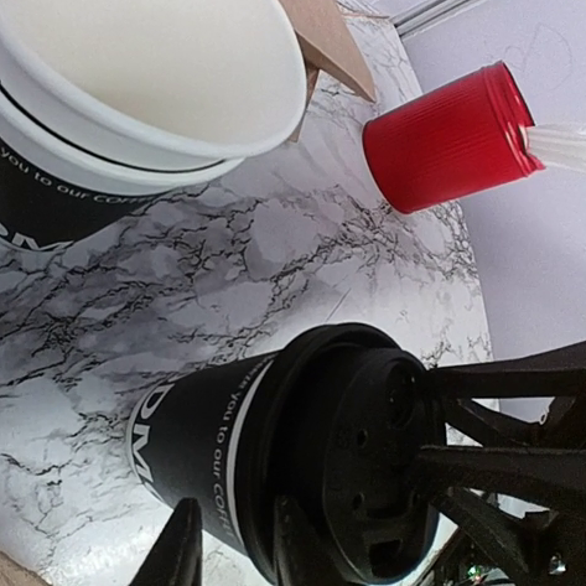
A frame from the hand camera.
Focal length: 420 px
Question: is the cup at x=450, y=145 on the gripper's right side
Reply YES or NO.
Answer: YES

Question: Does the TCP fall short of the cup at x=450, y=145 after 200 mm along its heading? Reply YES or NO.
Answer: YES

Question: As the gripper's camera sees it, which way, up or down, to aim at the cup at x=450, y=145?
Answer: up

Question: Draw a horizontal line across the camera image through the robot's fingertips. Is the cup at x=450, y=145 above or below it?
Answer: above

